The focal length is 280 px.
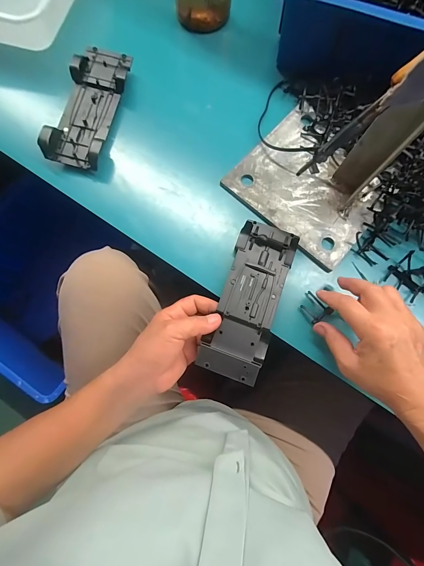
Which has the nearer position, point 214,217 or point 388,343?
point 388,343

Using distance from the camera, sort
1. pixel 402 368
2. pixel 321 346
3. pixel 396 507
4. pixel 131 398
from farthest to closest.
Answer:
pixel 396 507 > pixel 321 346 > pixel 131 398 > pixel 402 368

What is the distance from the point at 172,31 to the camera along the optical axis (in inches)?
20.68

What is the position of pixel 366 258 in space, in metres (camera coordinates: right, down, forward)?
(0.210, -0.034, 0.385)

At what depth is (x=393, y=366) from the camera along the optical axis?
0.867 feet

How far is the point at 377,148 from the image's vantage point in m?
0.33

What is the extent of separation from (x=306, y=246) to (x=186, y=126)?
27.3 cm

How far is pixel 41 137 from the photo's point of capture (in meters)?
0.37

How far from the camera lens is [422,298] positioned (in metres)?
0.38

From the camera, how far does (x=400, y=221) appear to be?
0.38 meters

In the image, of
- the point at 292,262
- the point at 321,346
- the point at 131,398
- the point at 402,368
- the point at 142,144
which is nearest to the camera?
the point at 402,368

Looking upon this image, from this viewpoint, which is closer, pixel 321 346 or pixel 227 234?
pixel 321 346

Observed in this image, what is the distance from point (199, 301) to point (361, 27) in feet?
1.31

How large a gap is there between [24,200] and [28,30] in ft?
1.84

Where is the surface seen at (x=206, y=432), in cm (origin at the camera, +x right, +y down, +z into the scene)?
(-0.7, 18.6, 35.2)

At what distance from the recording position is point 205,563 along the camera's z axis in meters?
0.18

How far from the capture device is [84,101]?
410 mm

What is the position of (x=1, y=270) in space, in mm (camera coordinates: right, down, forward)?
(-646, -37, 869)

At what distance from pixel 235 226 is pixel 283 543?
32.4 centimetres

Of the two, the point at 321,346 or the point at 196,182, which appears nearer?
the point at 321,346

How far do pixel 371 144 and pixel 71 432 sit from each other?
0.47 m

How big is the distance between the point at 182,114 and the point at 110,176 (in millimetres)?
169

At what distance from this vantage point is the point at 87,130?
0.40 m
